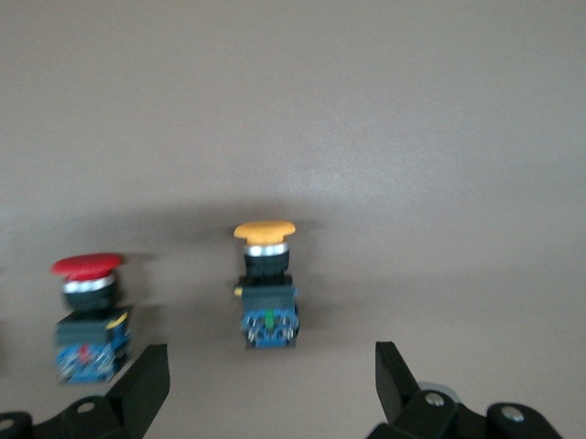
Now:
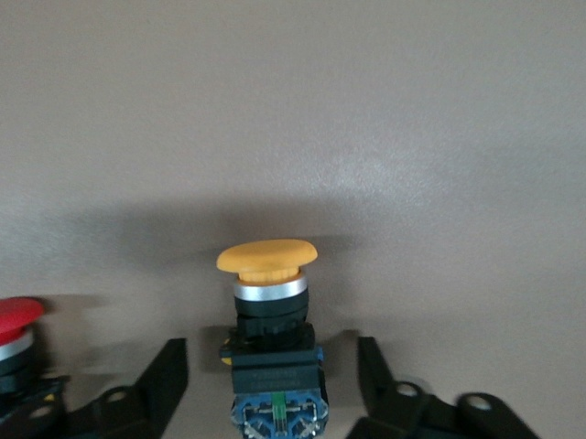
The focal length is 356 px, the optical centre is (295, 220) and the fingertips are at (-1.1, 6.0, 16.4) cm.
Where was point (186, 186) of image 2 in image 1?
[211, 184]
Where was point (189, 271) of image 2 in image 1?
[214, 239]
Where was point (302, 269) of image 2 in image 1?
[286, 238]
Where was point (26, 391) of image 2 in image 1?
[109, 312]
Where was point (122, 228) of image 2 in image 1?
[169, 212]
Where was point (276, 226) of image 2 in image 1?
[270, 212]
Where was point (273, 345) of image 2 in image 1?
[267, 282]
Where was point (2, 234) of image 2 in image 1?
[87, 214]
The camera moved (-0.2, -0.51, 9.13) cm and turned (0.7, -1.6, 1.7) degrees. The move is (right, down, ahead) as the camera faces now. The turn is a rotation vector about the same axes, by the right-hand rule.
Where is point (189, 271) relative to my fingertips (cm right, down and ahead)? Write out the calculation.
Same point in image 1: (214, 239)
Lens distortion: small
Corrected for the turn = (214, 239) rotated by (-0.7, 1.6, -1.7) degrees = (225, 245)
Disparity in x = 225 − 189 = 36 px
Pixels from centre = 225 − 295 = -70 px
Depth = (focal length × move right − pixels from centre × move ahead) / disparity = (356 × (-0.2) − (-70) × 9.13) / 36 = (-71.2 − (-639.1)) / 36 = 567.9 / 36 = 15.8 cm
Right of the camera = (x − centre x) × depth / focal length = (189 − 295) × 15.8 / 356 = -4.7 cm
Down from the camera = (y − centre y) × depth / focal length = (271 − 220) × 15.8 / 356 = 2.3 cm
From the fingertips = (right, down, depth) − fingertips = (-4.7, 2.3, 15.8) − (-1.1, 6.0, 16.4) = (-3.6, -3.7, -0.6) cm
Between the fingers? no
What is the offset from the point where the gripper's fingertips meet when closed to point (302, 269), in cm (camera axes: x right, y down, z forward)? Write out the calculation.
Same point in image 1: (286, 238)
Lens distortion: small
Corrected for the turn = (286, 238) rotated by (-0.7, 1.6, -1.7) degrees = (297, 242)
Disparity in y = 242 − 269 = -27 px
Pixels from centre = 242 − 220 = 22 px
Depth = (focal length × move down − pixels from centre × move ahead) / disparity = (356 × (-0.51) − 22 × 9.13) / (-27) = (-181.56 − 200.86) / (-27) = -382.42 / (-27) = 14.2 cm
Right of the camera = (x − centre x) × depth / focal length = (302 − 295) × 14.2 / 356 = 0.3 cm
Down from the camera = (y − centre y) × depth / focal length = (269 − 220) × 14.2 / 356 = 2.0 cm
From the fingertips = (right, down, depth) − fingertips = (0.3, 2.0, 14.2) − (-1.1, 6.0, 16.4) = (1.4, -4.0, -2.2) cm
Between the fingers? no
